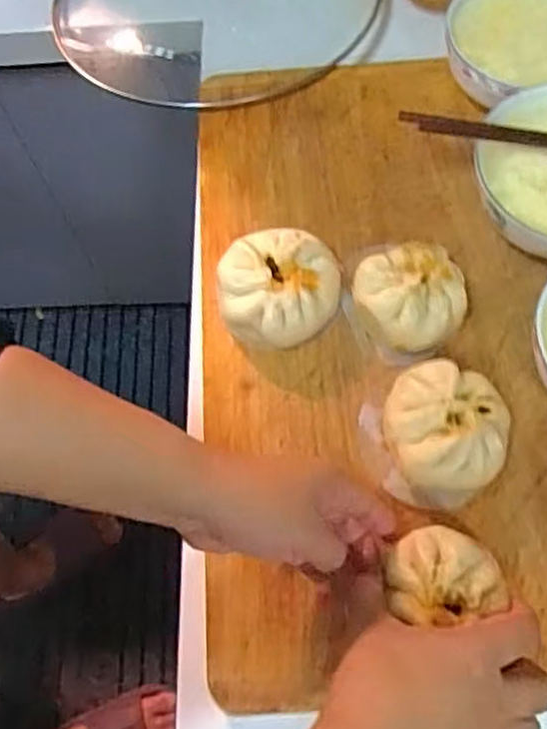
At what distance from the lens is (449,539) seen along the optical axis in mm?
435

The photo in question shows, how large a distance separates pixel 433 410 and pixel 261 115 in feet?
0.993

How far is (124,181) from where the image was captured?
925 mm

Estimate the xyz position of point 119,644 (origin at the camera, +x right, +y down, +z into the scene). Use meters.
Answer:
(-0.258, 0.457, 1.262)

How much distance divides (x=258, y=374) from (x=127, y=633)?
0.891 m

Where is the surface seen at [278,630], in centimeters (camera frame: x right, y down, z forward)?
(0.3, 16.0, 46.6)

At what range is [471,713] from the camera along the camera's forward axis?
36.8 cm

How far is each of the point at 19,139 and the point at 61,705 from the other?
908 millimetres

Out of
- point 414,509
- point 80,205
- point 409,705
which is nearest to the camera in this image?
point 409,705

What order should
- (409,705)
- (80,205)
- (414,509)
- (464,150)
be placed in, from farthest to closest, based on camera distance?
(80,205)
(464,150)
(414,509)
(409,705)

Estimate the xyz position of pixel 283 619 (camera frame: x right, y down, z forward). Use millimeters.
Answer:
(6, 154, 468)

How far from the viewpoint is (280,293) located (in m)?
0.502

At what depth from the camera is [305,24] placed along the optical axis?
29.32 inches

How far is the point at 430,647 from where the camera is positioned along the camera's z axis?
1.227 feet

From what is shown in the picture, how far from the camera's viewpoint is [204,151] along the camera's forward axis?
0.598m

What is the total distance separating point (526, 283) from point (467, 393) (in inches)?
4.90

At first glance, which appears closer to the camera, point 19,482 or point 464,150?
point 19,482

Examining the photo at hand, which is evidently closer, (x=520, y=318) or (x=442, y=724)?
(x=442, y=724)

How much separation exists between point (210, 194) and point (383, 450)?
25.0 centimetres

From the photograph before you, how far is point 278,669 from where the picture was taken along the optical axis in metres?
0.460

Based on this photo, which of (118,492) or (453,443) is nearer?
(118,492)

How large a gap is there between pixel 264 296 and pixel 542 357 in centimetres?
18.6

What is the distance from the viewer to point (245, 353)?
0.527 meters
